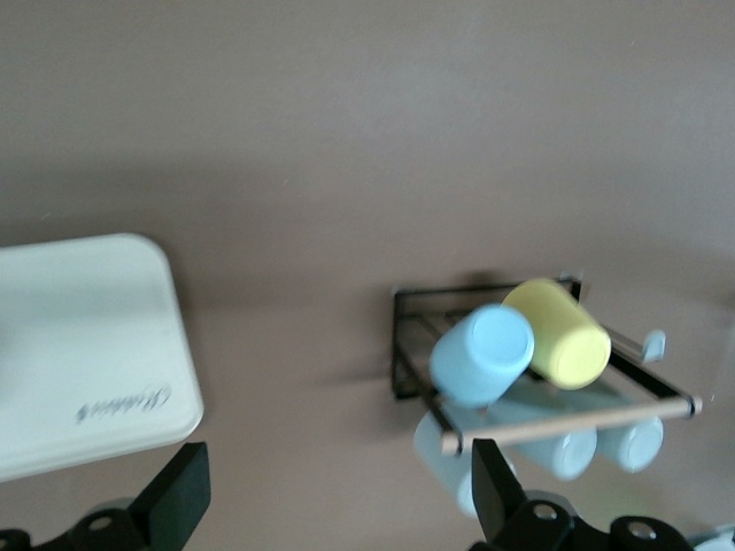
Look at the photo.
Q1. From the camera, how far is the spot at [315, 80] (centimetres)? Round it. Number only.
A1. 40

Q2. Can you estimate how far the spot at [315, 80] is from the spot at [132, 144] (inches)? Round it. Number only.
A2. 7

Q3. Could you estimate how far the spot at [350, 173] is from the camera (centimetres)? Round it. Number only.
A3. 43

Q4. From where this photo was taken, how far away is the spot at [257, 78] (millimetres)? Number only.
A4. 386

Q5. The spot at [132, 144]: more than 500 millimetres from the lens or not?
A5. nope

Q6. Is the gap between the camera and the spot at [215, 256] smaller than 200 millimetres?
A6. nope

